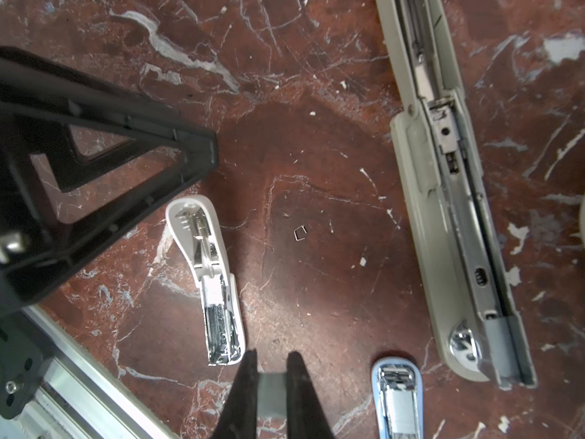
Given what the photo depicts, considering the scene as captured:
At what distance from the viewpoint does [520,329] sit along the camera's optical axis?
0.13 meters

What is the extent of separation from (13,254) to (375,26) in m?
0.21

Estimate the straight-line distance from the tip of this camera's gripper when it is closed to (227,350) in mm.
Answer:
88

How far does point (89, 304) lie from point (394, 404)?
23.1 centimetres

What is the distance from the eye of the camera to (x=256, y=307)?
0.17 meters

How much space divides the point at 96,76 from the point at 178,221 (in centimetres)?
14.7

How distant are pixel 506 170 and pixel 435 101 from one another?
63 millimetres

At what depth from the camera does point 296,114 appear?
6.71 inches

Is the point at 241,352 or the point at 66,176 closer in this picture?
the point at 66,176

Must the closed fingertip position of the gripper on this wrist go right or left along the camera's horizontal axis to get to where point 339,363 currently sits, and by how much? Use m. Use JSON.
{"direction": "right", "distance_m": 0.041}

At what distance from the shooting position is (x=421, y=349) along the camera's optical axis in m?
0.16

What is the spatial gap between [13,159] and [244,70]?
0.15 metres

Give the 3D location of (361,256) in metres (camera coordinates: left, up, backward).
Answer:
(-0.044, -0.023, -0.166)

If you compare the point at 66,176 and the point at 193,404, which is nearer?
the point at 66,176

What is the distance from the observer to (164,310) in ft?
0.59

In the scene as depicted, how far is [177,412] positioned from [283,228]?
0.15 m

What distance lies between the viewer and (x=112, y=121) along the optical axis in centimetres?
7.4

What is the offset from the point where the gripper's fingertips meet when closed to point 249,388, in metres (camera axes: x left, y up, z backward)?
(0.002, 0.004, 0.021)

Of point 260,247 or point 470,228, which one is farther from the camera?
point 260,247

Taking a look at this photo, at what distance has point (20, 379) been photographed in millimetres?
180

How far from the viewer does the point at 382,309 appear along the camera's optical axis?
165mm

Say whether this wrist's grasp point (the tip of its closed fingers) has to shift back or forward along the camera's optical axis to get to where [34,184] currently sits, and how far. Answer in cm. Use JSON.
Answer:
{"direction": "back", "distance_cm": 2.7}

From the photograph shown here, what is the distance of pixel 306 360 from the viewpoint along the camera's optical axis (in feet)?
0.56

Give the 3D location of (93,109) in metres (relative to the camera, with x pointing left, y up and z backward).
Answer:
(0.060, 0.031, -0.068)

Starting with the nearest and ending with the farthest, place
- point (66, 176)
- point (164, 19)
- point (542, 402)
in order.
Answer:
point (66, 176) < point (542, 402) < point (164, 19)

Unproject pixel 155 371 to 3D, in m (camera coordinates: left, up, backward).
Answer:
(0.105, -0.109, -0.179)

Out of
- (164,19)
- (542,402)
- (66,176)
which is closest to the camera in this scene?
(66,176)
